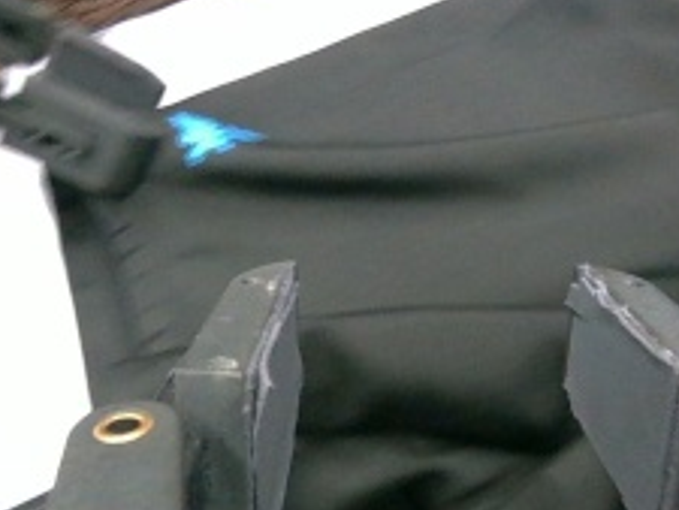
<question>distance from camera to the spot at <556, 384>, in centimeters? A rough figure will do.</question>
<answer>about 16 cm</answer>
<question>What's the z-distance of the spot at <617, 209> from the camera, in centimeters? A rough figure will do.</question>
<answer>about 20 cm</answer>
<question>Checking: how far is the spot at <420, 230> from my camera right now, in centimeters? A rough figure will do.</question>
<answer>about 20 cm</answer>
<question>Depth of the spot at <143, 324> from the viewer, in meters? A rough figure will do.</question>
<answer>about 0.19 m</answer>
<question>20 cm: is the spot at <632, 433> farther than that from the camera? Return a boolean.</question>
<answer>false</answer>
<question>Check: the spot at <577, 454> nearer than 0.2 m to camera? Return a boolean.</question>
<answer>true</answer>
